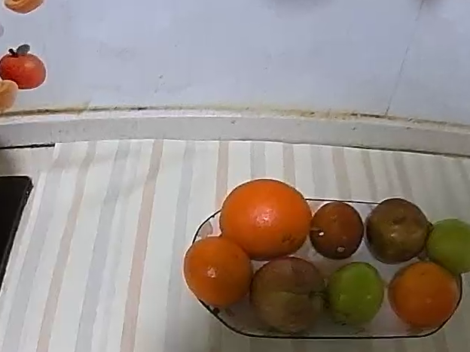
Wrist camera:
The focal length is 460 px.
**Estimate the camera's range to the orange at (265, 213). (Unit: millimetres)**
418 mm

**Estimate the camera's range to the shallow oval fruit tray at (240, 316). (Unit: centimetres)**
41.4 cm

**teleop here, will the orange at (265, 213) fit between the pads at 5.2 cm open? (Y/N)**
N

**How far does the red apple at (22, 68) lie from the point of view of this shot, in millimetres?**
474 mm

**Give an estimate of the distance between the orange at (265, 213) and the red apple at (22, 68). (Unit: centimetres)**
33.8 cm

